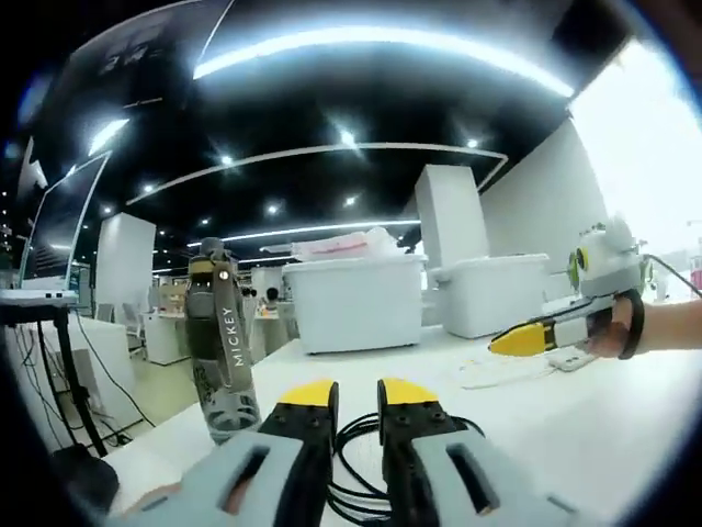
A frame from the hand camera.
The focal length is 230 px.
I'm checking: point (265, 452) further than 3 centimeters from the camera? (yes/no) Yes
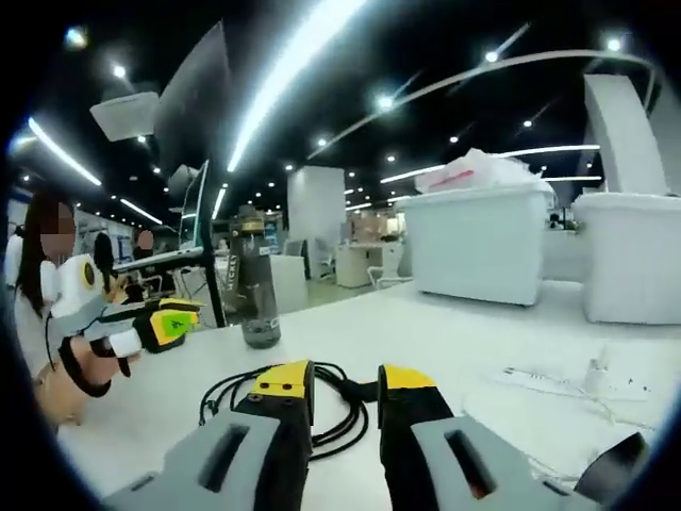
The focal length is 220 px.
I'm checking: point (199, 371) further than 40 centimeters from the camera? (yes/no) No
